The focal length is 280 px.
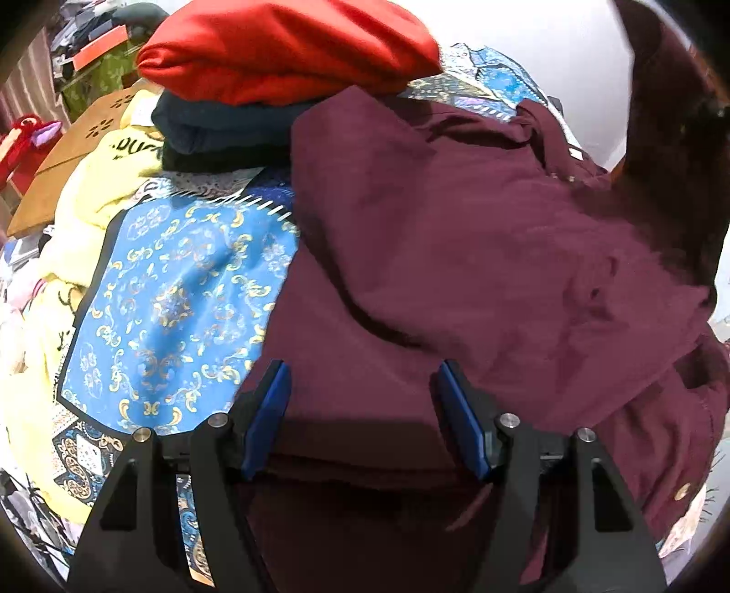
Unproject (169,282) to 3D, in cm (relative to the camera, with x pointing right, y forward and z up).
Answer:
(-13.5, 15.8, 0.8)

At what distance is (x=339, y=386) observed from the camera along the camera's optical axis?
128 mm

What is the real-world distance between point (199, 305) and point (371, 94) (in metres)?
0.21

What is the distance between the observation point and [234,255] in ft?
0.62

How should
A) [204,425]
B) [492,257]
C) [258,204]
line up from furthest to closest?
[258,204], [492,257], [204,425]

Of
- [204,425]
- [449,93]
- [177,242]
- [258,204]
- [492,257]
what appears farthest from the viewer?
[449,93]

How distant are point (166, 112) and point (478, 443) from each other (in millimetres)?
266

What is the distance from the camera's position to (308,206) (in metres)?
0.16

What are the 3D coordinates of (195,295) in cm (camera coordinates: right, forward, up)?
(-12.0, 17.1, -0.1)

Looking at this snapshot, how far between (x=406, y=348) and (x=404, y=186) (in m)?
0.10

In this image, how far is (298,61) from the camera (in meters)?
0.13

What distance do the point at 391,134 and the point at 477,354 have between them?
141 mm

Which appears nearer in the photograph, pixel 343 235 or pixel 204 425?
pixel 204 425

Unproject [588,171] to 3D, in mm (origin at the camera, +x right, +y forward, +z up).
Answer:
(289, 252, 160)

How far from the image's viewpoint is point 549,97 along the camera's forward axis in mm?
1020

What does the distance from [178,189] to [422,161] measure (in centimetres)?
22.4

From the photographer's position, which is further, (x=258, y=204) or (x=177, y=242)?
(x=258, y=204)

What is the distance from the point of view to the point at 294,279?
0.17 meters

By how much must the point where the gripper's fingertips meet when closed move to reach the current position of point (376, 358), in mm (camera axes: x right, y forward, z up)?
(5, 8, 2)

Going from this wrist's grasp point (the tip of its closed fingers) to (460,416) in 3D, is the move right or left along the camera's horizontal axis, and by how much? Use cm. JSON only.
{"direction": "right", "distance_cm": 3.2}

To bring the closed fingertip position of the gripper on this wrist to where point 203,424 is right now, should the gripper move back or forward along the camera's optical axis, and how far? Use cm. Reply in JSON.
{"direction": "back", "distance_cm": 6.4}

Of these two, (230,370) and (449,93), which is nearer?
(230,370)

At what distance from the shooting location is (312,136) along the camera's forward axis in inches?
6.11

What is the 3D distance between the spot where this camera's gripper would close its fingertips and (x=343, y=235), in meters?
0.07

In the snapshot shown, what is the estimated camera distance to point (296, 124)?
0.16 metres

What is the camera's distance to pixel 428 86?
29.6 centimetres
